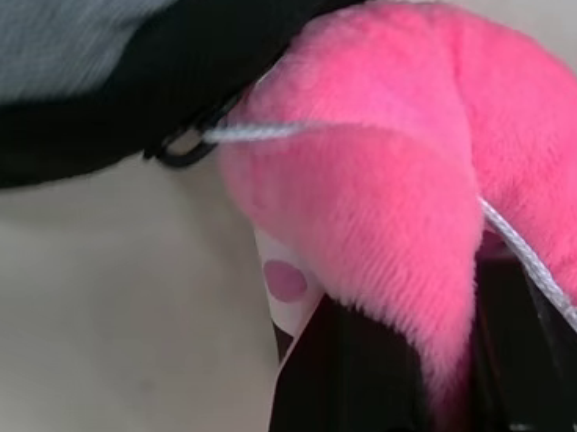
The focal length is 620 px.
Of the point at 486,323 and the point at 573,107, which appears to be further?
the point at 573,107

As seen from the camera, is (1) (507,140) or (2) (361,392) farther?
(1) (507,140)

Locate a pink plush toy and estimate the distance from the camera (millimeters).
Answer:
(392, 165), 68 millimeters

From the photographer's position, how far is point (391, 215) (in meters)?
0.065

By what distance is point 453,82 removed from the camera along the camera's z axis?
8.2 centimetres

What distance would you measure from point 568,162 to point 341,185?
37 millimetres

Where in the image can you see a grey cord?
(270, 130)

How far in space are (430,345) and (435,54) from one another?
0.041 meters

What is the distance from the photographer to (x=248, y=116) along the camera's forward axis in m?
0.081

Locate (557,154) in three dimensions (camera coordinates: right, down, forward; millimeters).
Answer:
(38, -9, 84)

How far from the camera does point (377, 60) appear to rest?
79mm

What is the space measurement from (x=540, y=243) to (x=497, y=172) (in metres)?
0.011

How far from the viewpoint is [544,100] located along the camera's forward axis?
0.283 feet

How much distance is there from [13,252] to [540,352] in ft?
0.315

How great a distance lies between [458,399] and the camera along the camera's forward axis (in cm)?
6.5

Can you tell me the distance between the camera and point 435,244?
0.065 metres

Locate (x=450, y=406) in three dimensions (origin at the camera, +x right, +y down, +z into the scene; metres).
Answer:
(0.017, 0.020, 0.065)

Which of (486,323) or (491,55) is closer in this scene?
(486,323)

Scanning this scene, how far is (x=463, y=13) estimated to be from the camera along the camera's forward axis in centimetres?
9.1
